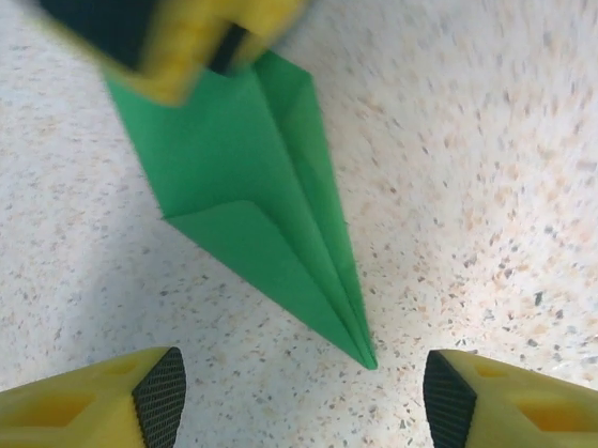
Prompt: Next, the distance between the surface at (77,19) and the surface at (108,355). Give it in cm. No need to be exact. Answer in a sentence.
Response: Measured point to point, the surface at (77,19) and the surface at (108,355) are 21 centimeters apart.

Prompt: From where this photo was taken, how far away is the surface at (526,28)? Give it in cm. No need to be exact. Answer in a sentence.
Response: The camera sees the surface at (526,28) at a depth of 17 centimeters.

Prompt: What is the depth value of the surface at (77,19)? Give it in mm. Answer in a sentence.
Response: The camera is separated from the surface at (77,19) by 90 millimeters.

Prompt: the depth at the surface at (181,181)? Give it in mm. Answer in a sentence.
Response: The surface at (181,181) sits 223 millimeters from the camera.

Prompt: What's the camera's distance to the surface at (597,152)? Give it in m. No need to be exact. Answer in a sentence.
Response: The surface at (597,152) sits 0.16 meters from the camera.

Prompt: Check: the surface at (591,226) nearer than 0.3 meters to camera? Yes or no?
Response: yes

